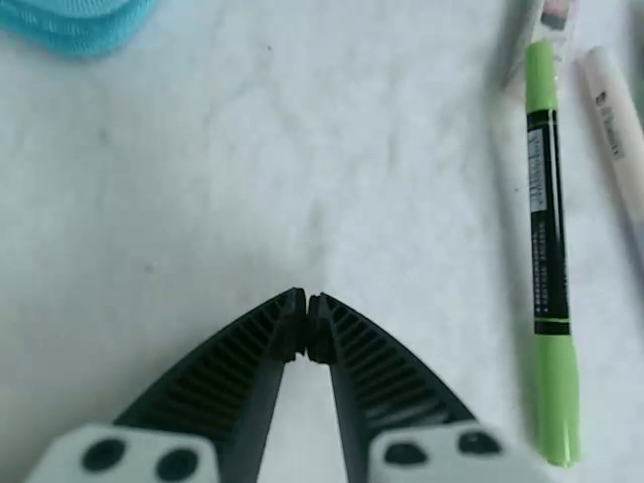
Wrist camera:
<question>At what distance from the camera does the spot at pixel 94,168 appear?</question>
<answer>roughly 6.1 inches</answer>
<question>Distance of the spot at pixel 166,151 from the lens?</question>
<answer>roughly 6.2 inches</answer>
<question>What distance separates the spot at pixel 281,398 from the camera?</question>
<answer>roughly 5.7 inches</answer>
<question>The spot at pixel 78,184 closer than the spot at pixel 430,44? Answer yes or no.</question>
<answer>yes</answer>
<question>How far is the spot at pixel 55,50 from where the picture was taken?</question>
<answer>roughly 6.4 inches</answer>
<question>I want to know how far the spot at pixel 430,44 is from the spot at pixel 166,151.</question>
<answer>roughly 4.3 inches</answer>
<question>Tell me the distance from the camera to the spot at pixel 556,307.</question>
<answer>roughly 5.8 inches</answer>
